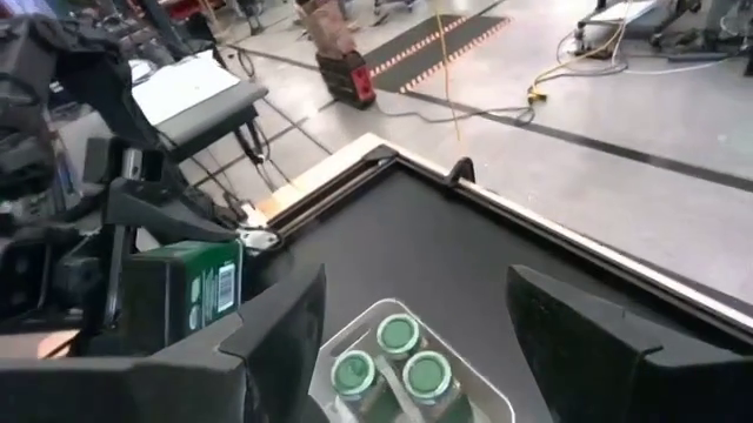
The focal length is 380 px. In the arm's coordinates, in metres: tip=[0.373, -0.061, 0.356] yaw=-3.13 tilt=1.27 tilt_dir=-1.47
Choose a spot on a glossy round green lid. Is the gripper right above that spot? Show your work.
Glossy round green lid: at (354, 369)
Where the gripper would land: below the image
Error right in the image ≈ -0.106 m
Error up in the image ≈ 0.120 m
Image right, in the arm's axes = (cos(yaw), sin(yaw)) = (cos(-3.13), sin(-3.13)) = (-1.000, -0.012)
Image up, in the arm's axes = (-sin(yaw), cos(yaw)) = (0.012, -1.000)
Move = error right × image right + error up × image up = -0.106 × (-1.000, -0.012) + 0.120 × (0.012, -1.000) = (0.107, -0.119) m
Target = tip + move = (0.373, -0.061) + (0.107, -0.119) = (0.480, -0.180) m
Distance to move = √(0.107² + (-0.119)²) = 0.160 m
Lined up (within 0.02 m)? 0.160 ≥ 0.02, so no
